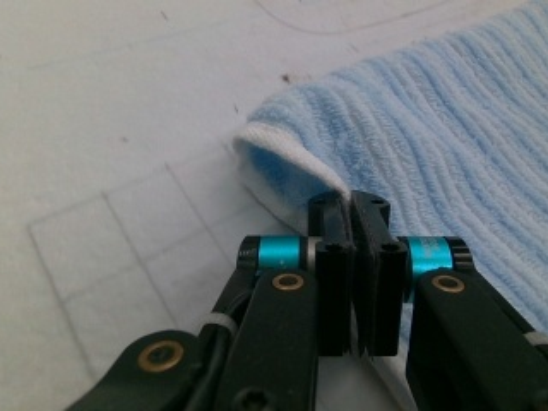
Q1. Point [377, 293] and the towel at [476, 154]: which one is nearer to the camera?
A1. Going with point [377, 293].

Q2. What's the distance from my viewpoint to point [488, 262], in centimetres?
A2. Looks like 11.8 centimetres.

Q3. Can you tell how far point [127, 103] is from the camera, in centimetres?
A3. Roughly 13.0 centimetres from the viewpoint.

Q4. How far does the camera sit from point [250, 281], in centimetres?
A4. Depth: 7.8 centimetres.

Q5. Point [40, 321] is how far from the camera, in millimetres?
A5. Point [40, 321] sits about 93 millimetres away.

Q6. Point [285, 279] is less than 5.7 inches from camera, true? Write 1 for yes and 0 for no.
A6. 1

